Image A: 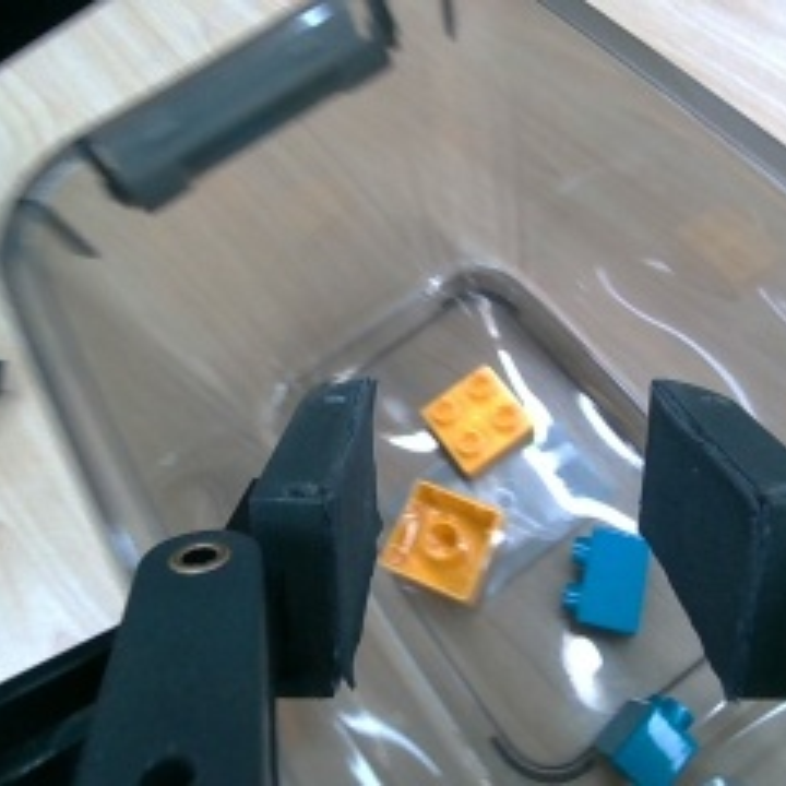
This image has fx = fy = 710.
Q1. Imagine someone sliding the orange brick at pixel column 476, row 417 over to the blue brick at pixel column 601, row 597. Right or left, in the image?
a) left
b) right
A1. b)

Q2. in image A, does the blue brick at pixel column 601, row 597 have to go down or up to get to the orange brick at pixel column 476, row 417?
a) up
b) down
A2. a)

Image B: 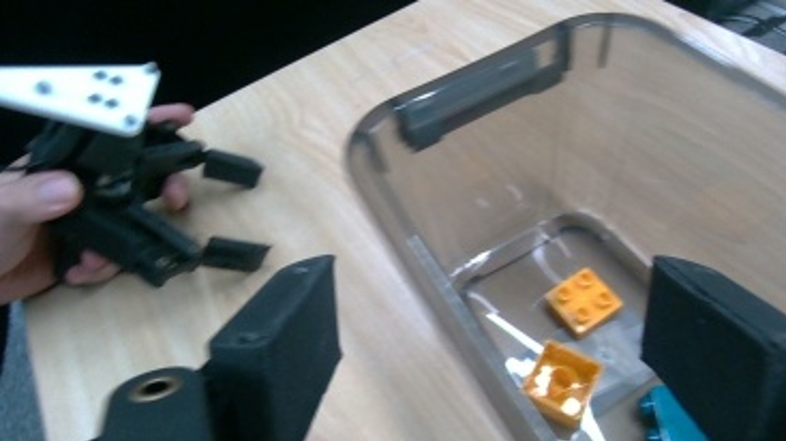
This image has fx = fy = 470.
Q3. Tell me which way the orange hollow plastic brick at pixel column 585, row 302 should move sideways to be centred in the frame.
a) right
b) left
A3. b)

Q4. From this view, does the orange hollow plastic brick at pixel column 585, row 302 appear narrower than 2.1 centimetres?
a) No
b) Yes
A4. a)

